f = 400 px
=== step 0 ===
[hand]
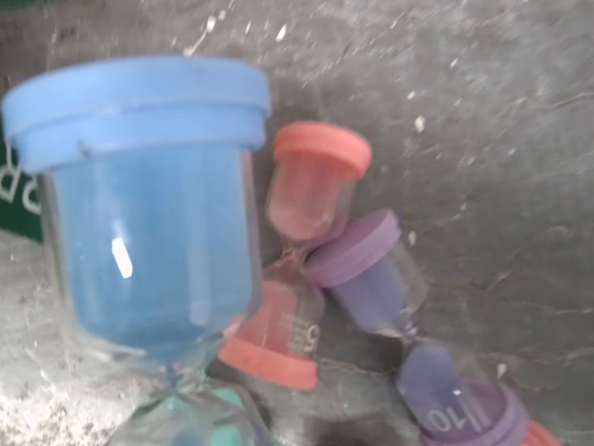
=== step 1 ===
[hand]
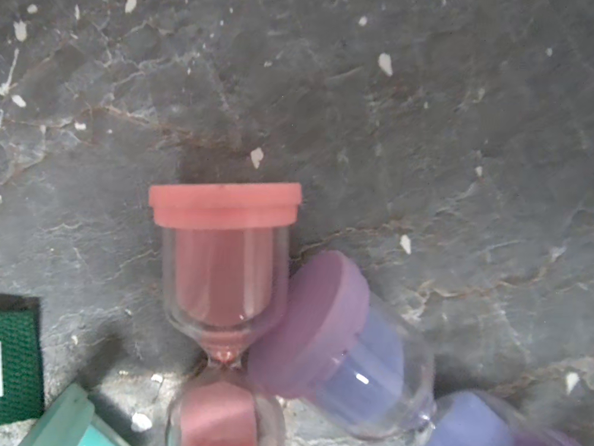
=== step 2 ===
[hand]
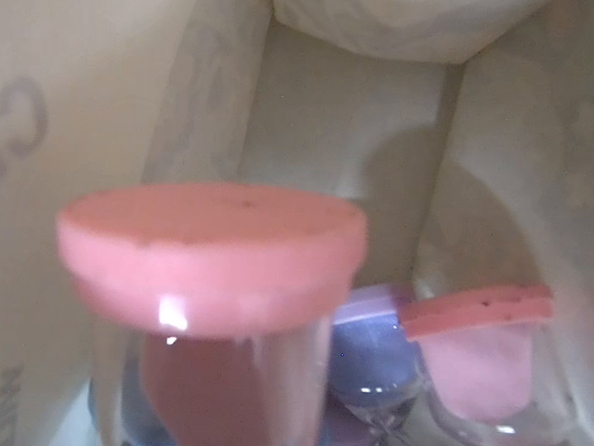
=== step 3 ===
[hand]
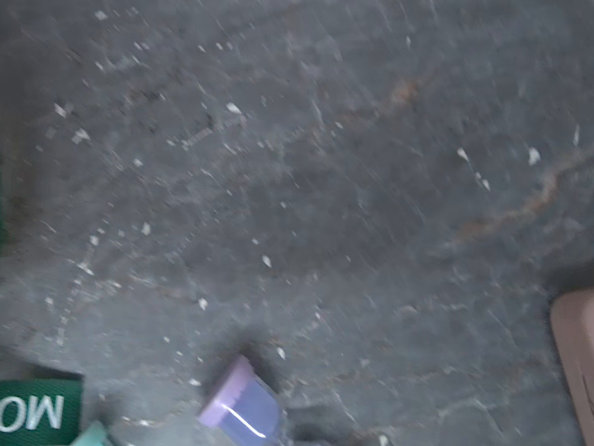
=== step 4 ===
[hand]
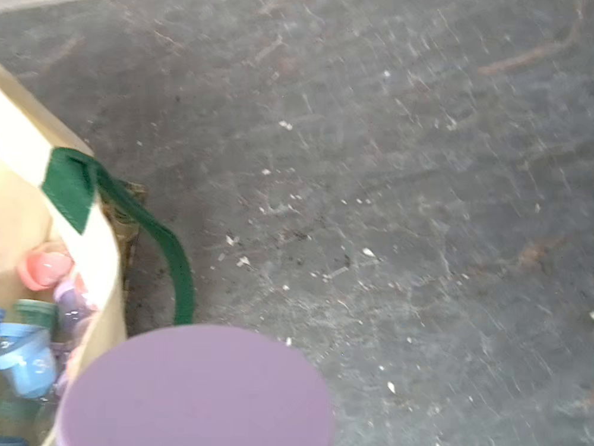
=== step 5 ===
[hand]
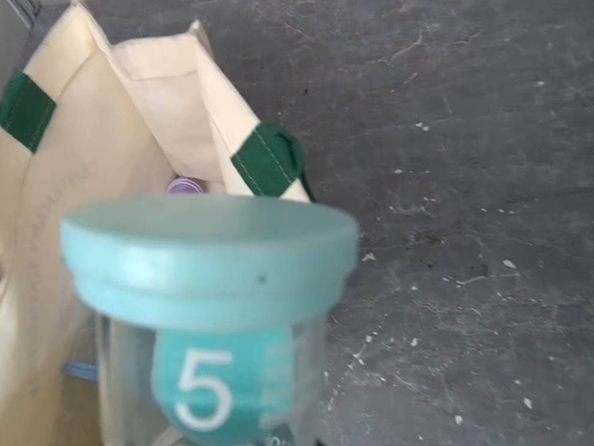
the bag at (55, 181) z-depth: 27.7 cm
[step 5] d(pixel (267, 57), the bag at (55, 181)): 32.9 cm
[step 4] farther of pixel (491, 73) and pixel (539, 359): pixel (491, 73)
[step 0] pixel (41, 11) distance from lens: 17.4 cm
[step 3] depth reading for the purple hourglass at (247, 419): 21.7 cm
